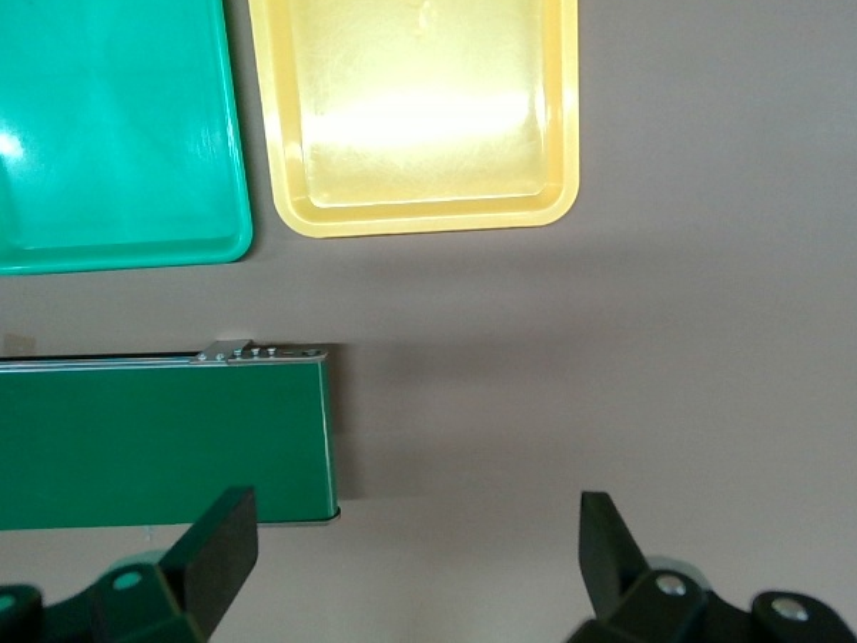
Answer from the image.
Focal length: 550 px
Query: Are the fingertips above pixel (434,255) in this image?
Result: No.
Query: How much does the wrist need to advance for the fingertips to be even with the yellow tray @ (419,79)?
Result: 345 millimeters or so.
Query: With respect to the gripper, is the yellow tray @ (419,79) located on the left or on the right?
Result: Left, that's it.
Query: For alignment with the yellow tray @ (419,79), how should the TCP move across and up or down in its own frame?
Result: Move the gripper 21 millimeters to the left and 217 millimeters up.
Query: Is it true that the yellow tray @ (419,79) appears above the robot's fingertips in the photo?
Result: Yes.
